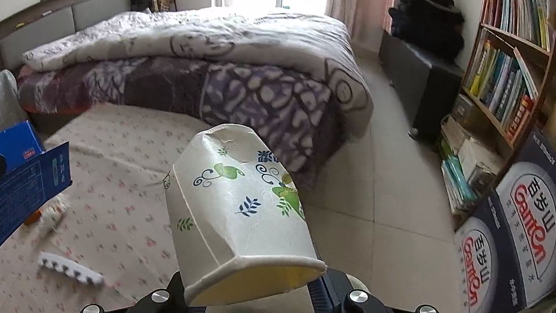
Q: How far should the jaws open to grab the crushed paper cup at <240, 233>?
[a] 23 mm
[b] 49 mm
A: b
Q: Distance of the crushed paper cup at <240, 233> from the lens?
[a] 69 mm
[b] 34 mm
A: a
